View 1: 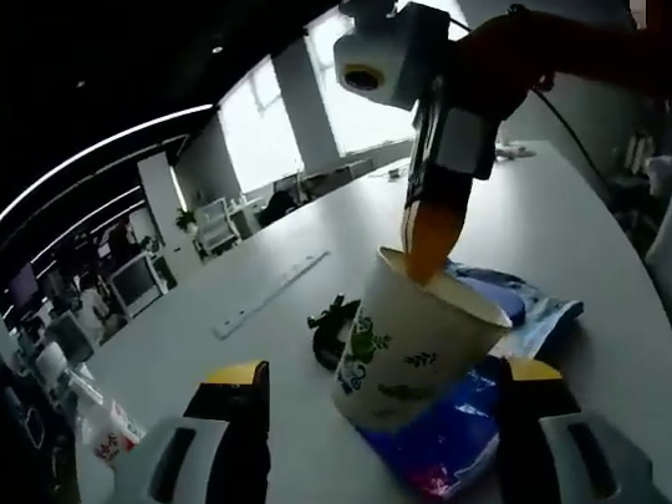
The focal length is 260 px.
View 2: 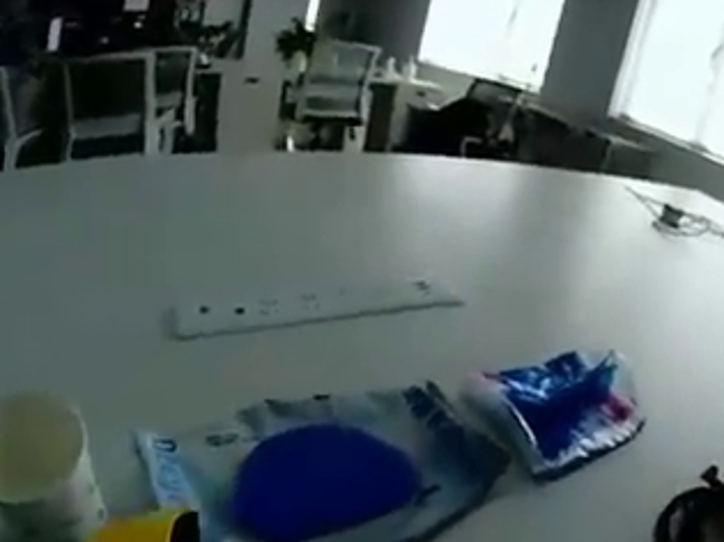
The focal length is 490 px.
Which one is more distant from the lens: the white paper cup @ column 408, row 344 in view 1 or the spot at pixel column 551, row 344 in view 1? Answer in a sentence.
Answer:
The spot at pixel column 551, row 344 in view 1 lies farther out.
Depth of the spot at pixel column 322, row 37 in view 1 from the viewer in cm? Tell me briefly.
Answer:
225.1 centimeters, roughly.
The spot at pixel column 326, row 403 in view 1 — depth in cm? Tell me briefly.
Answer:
Around 21.3 centimeters.
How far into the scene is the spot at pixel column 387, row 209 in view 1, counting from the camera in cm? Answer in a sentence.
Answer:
The depth is 71.6 centimeters.
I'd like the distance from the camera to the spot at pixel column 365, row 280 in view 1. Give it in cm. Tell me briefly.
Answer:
Maybe 40.0 centimeters.
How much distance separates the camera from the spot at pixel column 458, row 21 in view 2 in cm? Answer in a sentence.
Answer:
I'd say 372.3 centimeters.
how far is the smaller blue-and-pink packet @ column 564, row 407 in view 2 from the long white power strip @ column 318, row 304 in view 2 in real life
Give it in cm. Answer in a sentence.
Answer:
They're about 24.2 centimeters apart.
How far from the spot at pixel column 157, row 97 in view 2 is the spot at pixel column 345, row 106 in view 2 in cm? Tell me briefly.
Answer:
roughly 128.6 centimeters
